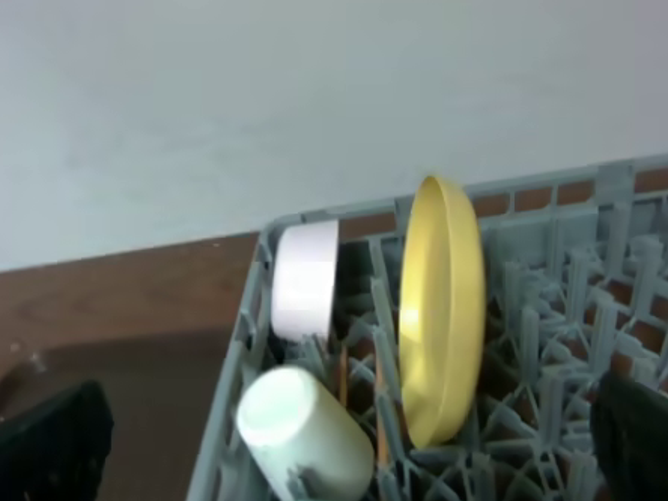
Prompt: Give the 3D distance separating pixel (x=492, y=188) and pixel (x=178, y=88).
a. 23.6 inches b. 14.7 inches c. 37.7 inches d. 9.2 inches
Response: b.

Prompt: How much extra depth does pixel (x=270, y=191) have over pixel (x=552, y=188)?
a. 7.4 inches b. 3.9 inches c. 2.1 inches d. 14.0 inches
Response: a.

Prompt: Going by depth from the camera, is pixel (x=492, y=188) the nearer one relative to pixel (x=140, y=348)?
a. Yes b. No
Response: a.

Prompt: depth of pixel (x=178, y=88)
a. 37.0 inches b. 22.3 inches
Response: b.

